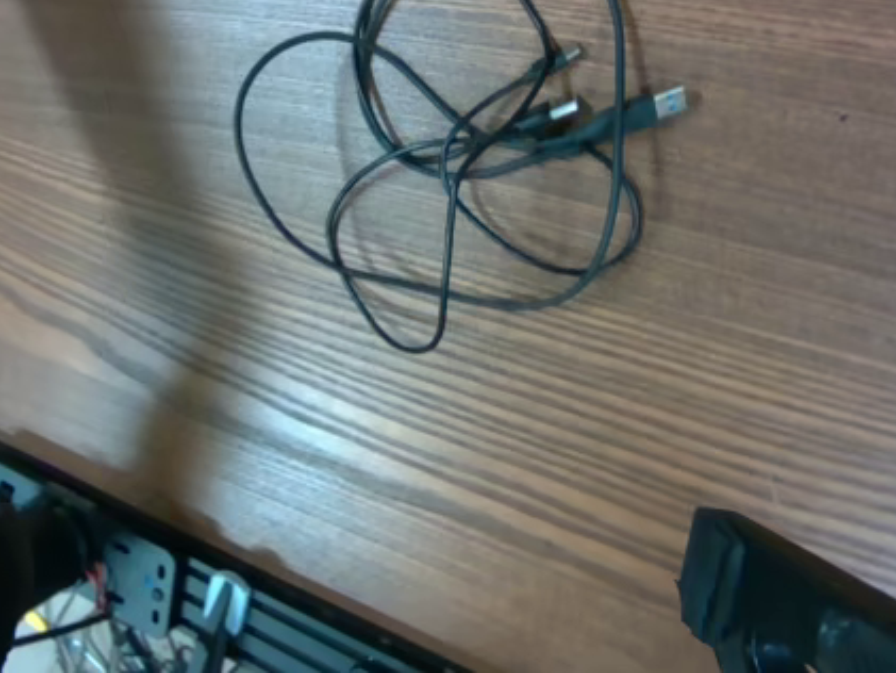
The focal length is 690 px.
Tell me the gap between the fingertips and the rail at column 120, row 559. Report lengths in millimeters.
419
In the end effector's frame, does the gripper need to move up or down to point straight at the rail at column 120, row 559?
down
